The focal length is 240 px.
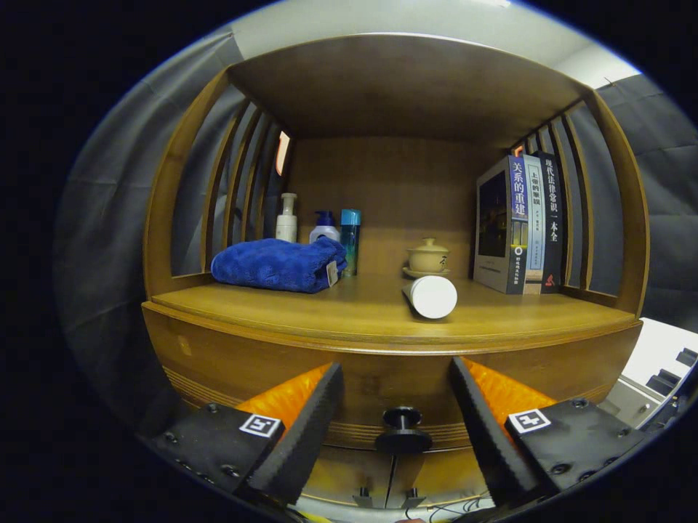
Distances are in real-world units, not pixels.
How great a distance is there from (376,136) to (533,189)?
393mm

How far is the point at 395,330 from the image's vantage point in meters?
0.17

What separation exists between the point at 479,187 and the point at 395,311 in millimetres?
381

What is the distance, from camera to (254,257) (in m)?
0.31

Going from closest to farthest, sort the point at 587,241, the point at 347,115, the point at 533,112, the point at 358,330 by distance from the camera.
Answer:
the point at 358,330 → the point at 587,241 → the point at 533,112 → the point at 347,115

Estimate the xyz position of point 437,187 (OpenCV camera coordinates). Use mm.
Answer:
(196, -200, 497)

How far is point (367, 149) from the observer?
51.7 cm

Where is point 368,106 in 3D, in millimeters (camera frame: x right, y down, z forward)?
(21, -369, 393)

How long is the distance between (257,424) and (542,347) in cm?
19.7

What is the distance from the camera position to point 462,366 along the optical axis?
0.12 metres

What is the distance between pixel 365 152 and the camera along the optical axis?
20.43 inches

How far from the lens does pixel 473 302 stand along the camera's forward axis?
0.25 m

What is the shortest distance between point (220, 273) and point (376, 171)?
41.1 cm

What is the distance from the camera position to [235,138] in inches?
13.70

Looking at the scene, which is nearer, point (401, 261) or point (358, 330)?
point (358, 330)

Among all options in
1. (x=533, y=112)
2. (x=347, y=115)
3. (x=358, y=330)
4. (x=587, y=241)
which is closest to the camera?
(x=358, y=330)

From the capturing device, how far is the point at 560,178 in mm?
256

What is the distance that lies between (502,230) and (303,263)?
0.30 metres

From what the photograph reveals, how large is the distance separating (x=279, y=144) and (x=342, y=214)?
0.27m

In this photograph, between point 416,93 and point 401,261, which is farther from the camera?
point 401,261

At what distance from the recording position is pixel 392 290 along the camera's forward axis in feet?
1.12

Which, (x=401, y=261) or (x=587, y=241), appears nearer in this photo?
(x=587, y=241)

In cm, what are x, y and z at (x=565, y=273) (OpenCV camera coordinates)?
(33.8, 1.8, 26.2)
